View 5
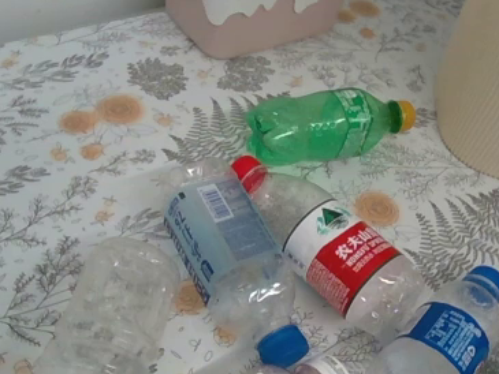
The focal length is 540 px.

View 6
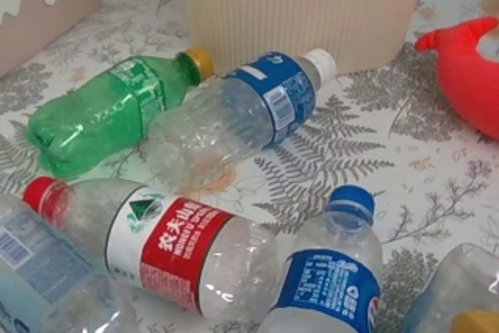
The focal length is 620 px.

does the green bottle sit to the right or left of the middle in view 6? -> left
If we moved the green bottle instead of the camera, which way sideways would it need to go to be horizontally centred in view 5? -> left
